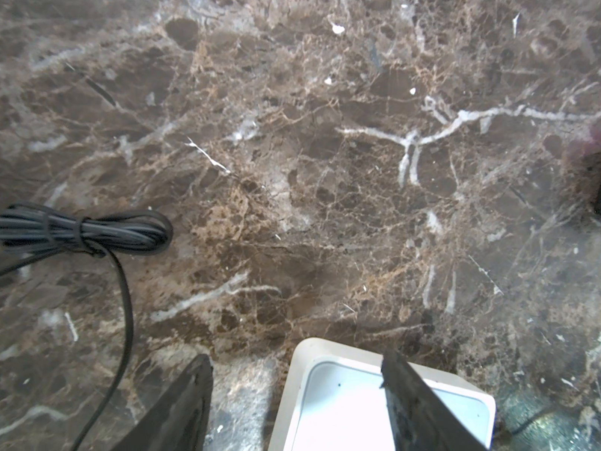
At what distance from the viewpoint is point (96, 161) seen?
115 millimetres

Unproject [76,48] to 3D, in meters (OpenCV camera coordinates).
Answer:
(-0.106, -0.078, 0.117)

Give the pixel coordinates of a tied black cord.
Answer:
(79, 230)

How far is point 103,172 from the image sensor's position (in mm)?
116

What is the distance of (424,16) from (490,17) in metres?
0.053

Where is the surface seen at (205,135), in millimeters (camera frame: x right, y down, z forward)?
(-49, -43, 127)

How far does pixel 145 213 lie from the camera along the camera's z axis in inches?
4.44

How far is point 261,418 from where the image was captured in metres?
0.124

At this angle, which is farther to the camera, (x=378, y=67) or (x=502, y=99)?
(x=502, y=99)

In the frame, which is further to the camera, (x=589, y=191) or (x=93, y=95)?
(x=589, y=191)

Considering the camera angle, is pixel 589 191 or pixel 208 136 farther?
pixel 589 191

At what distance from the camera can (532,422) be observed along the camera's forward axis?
160 mm

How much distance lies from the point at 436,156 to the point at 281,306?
126 mm

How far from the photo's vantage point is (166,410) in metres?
0.066

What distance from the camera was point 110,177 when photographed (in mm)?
116

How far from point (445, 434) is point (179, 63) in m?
0.169

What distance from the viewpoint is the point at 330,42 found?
147 millimetres

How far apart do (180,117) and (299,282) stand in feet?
0.325
